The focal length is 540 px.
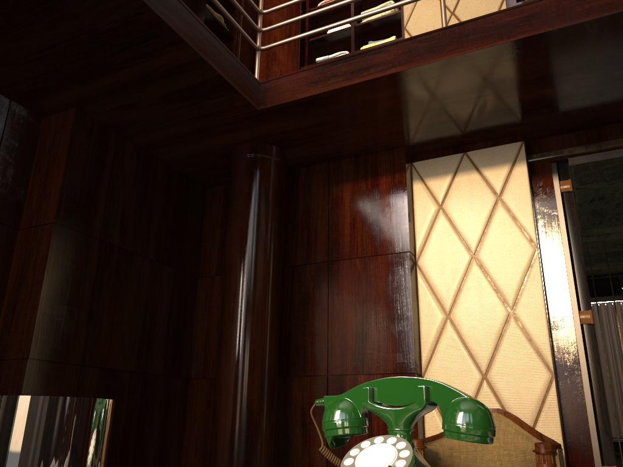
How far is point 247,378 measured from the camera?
2560mm

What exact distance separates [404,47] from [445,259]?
107 cm

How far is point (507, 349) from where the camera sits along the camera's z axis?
2503 mm

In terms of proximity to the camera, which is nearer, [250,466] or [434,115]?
[250,466]

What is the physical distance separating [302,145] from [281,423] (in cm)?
149

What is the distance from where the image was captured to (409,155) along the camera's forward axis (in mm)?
3035

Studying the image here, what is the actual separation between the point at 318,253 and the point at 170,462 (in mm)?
1385

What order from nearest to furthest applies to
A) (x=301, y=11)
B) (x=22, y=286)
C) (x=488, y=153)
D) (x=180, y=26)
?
(x=180, y=26) → (x=22, y=286) → (x=488, y=153) → (x=301, y=11)

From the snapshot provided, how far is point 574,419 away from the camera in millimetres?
2414

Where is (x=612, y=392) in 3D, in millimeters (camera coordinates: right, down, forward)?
(2175, 1148, 3893)

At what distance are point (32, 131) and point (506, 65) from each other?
227 cm

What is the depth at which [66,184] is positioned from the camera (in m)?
2.55

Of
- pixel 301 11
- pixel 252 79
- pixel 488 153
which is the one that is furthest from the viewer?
pixel 301 11

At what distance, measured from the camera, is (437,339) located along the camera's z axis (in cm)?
267

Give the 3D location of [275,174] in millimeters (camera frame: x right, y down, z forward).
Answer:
(-196, -323, 2968)

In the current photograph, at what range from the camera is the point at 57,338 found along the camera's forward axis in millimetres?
2386

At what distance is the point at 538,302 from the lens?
2.51m

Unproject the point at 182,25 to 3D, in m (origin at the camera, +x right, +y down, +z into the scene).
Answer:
(-0.52, -0.84, 2.19)

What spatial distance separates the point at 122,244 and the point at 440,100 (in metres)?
1.75

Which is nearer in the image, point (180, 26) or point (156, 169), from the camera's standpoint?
point (180, 26)

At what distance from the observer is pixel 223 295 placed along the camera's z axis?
2.77 meters

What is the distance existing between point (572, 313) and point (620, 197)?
1.69m

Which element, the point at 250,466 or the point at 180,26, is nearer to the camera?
the point at 180,26
